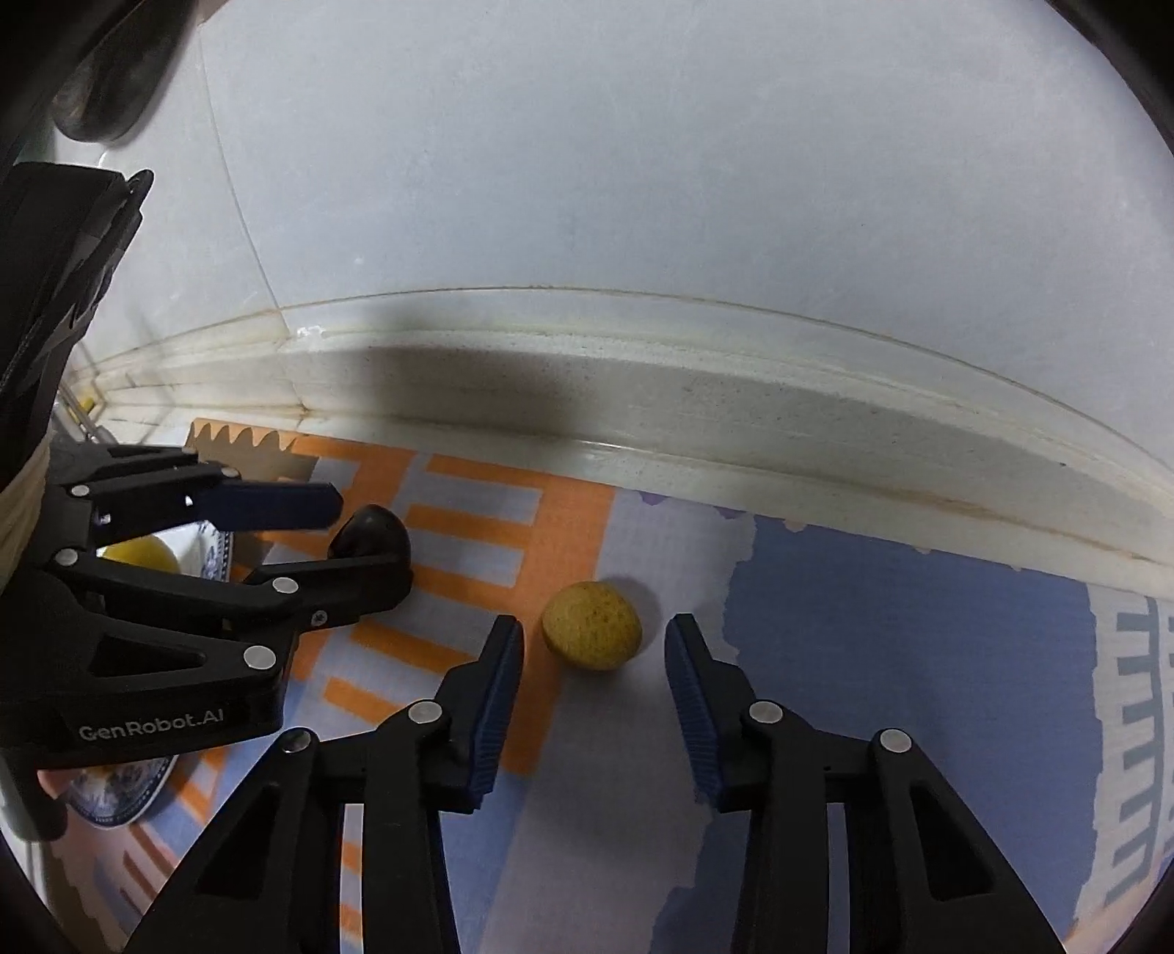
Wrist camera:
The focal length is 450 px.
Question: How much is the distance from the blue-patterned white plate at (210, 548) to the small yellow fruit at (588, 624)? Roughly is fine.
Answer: 18 centimeters

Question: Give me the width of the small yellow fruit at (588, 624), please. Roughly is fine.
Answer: 3 centimeters

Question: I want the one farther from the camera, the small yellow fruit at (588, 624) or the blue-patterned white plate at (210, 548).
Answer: The blue-patterned white plate

